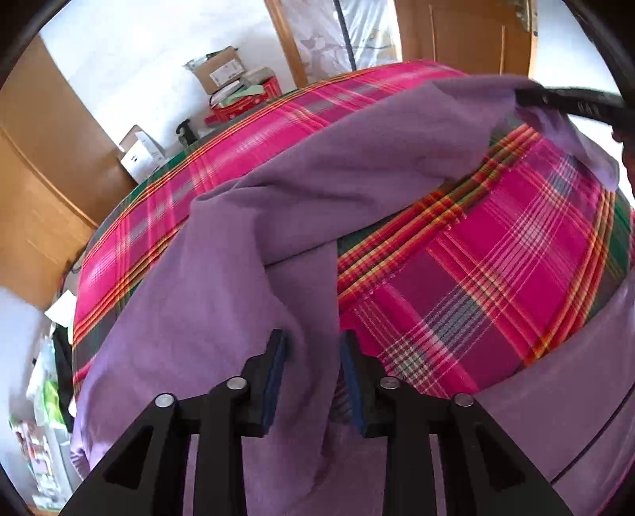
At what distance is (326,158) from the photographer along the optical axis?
5.93 inches

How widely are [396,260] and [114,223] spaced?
0.387 m

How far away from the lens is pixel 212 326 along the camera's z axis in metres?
0.133

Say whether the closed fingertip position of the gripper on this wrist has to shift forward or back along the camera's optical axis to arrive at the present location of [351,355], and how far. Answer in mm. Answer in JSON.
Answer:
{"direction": "back", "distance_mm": 36}

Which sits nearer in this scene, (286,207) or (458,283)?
(458,283)

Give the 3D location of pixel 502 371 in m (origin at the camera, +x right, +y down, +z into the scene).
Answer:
(0.104, 0.055, 0.100)

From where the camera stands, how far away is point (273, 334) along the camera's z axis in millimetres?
110

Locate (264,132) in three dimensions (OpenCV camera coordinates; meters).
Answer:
(-0.063, -0.170, 0.258)

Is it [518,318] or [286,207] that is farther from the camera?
[286,207]

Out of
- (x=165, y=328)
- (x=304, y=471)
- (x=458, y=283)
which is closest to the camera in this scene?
(x=304, y=471)

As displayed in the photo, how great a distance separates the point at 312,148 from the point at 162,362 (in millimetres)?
181

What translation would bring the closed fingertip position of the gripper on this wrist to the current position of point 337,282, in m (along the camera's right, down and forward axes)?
(0.013, -0.029, 0.018)

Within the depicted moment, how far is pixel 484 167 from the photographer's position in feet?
0.529

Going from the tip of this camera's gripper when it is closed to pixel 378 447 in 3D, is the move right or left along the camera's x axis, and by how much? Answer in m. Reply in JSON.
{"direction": "right", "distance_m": 0.031}

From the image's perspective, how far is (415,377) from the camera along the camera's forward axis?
0.372 ft

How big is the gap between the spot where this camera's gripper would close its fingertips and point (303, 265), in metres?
0.047

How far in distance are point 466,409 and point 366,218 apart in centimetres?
13.0

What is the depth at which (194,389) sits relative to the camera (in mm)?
129

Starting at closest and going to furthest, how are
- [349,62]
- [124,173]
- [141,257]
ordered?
[141,257], [124,173], [349,62]

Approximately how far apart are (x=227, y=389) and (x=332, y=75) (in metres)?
1.708

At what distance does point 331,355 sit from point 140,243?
0.809 ft

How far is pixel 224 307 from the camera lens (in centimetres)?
12.8

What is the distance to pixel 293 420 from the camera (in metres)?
0.106

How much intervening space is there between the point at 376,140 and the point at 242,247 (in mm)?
115

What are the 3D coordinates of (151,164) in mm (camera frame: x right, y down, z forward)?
(-787, -517, 885)

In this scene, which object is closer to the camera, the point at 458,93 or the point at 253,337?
the point at 253,337

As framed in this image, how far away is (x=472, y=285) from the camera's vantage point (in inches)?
4.95
